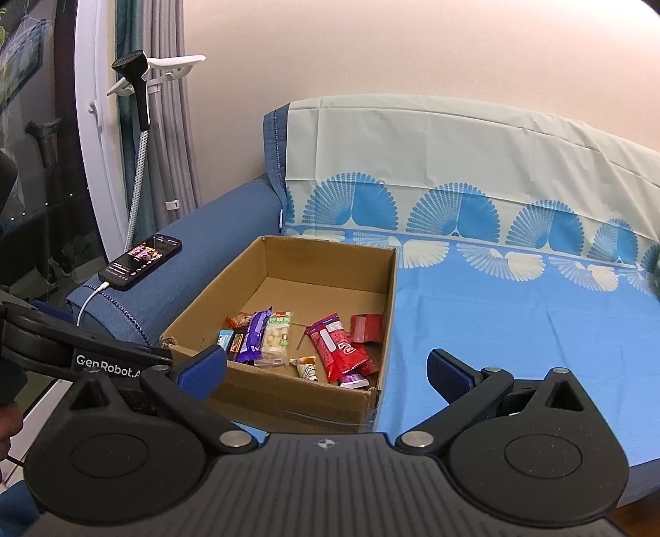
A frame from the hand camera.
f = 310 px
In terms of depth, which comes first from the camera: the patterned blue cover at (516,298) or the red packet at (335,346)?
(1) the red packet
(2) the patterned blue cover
(1)
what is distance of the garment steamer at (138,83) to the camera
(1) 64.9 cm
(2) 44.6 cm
(1)
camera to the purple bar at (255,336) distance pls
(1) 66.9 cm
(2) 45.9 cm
(2)
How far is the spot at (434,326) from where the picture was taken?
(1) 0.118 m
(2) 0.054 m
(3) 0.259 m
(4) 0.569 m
(4)
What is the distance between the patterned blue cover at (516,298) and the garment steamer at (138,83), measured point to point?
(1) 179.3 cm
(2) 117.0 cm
(2)
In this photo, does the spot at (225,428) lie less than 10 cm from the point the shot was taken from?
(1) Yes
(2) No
(1)
